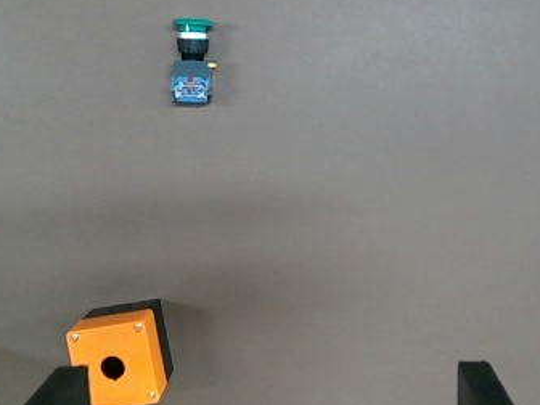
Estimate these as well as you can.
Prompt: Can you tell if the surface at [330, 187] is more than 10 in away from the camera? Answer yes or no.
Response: Yes.

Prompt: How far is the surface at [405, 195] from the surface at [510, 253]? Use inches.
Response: 4.7 in.

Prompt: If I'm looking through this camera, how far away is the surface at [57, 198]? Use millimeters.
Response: 623 mm.

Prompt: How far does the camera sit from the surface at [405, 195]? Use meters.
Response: 0.600 m.

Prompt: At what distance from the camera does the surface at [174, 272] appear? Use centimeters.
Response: 62.8 cm.

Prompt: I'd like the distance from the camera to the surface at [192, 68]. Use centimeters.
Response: 56.7 cm.

